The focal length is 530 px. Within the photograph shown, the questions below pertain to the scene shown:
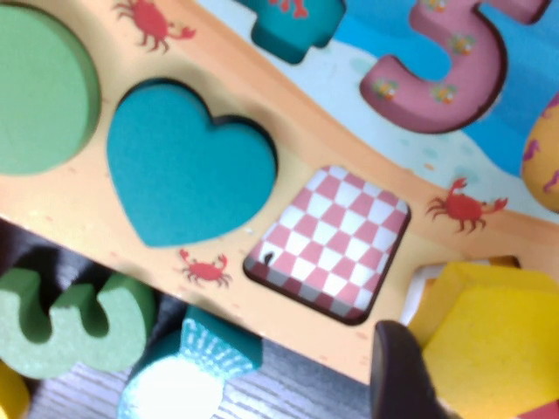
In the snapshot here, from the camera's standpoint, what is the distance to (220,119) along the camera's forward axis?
116 mm

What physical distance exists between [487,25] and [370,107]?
29 millimetres

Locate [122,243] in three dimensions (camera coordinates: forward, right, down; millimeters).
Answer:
(127, -36, 7)

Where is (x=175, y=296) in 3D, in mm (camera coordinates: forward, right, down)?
(132, -24, 20)

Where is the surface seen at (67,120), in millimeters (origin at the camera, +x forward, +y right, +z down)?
(111, -43, -20)

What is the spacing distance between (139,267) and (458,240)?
77mm

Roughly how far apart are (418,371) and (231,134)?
59 mm

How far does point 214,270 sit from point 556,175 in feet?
0.277

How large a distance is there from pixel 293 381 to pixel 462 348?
53 millimetres

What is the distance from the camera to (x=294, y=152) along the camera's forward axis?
119 mm

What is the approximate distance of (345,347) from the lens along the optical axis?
0.448 ft

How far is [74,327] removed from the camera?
12.9 centimetres

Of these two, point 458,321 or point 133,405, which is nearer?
point 458,321

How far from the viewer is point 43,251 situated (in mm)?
136

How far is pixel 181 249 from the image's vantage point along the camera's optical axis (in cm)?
12.8

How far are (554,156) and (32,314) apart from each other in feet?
0.436

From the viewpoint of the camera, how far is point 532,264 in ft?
0.420

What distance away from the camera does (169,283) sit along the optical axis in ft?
0.430

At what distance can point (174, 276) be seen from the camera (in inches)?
5.13
